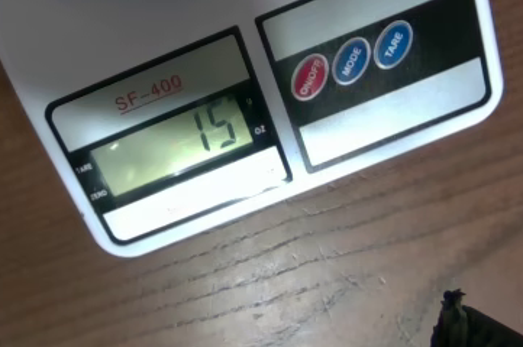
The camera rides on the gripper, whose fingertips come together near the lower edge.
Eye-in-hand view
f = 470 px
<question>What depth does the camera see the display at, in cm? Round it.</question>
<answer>16 centimeters</answer>
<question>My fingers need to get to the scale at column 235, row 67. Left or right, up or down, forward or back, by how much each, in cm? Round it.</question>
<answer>Right 1 centimeter, up 4 centimeters and forward 8 centimeters</answer>
